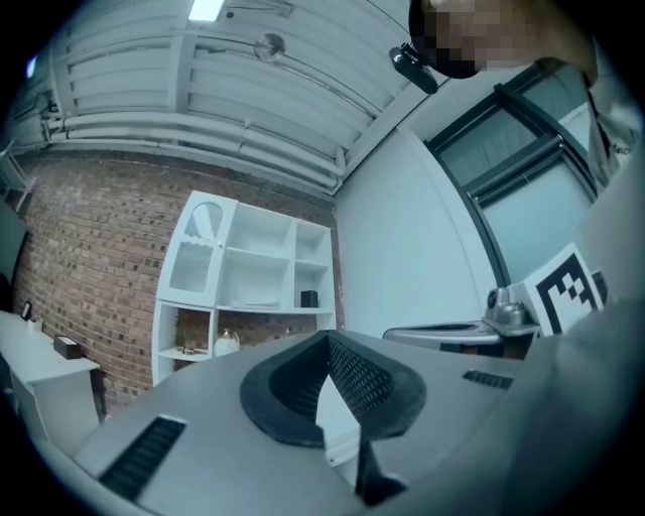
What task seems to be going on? Unclear, perhaps handling something on a table
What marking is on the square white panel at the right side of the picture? It has a black and white blocky pattern, like a printed marker tag.
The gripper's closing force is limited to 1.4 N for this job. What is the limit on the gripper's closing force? The gripper's closing force is limited to 1.4 N.
Quick check: how far is the point at 249,305 from the point at 204,163? Round it. about 144 cm
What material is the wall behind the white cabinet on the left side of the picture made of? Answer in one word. Brick
The point at 249,305 closer than 32 cm to the lens? Reply YES or NO. NO
Judging by depth only, is the point at 330,345 nearer to the viewer than the point at 289,250? Reply YES or NO. YES
Is the point at 337,299 out past 60 cm from the camera? Reply YES or NO. YES
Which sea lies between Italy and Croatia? The Adriatic Sea
